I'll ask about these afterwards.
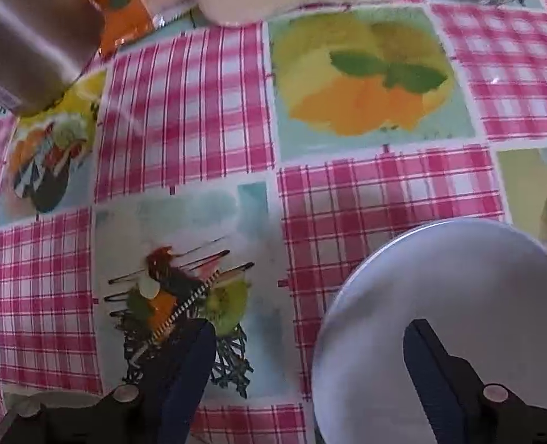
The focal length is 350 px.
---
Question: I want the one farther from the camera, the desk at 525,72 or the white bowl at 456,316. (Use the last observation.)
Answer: desk

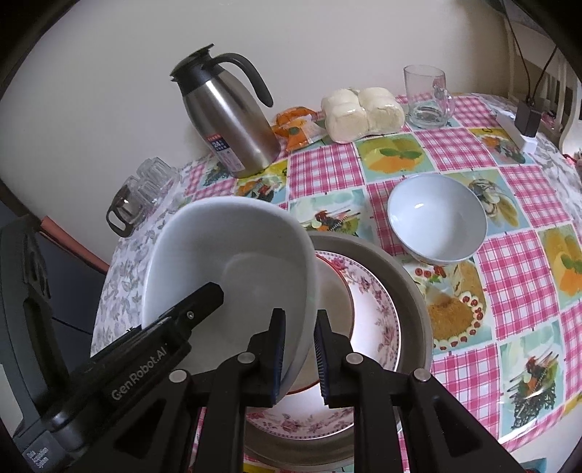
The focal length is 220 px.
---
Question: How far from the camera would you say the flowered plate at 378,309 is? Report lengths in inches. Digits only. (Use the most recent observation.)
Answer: 7.3

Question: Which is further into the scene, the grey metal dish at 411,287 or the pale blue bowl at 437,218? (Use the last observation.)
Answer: pale blue bowl

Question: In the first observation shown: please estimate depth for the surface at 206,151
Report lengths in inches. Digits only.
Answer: 7.9

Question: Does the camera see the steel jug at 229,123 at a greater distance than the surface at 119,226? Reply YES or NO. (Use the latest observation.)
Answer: NO

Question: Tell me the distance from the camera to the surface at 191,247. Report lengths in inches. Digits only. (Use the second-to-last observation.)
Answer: 7.5

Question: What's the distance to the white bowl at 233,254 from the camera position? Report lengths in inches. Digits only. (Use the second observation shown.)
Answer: 6.4

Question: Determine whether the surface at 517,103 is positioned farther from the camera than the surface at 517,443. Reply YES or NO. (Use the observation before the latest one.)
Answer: YES

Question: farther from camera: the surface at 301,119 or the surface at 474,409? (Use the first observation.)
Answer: surface at 301,119

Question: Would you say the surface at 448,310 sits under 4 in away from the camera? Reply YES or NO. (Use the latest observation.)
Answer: NO

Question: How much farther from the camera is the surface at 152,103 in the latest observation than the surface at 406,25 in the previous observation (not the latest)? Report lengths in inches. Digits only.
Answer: 8.7

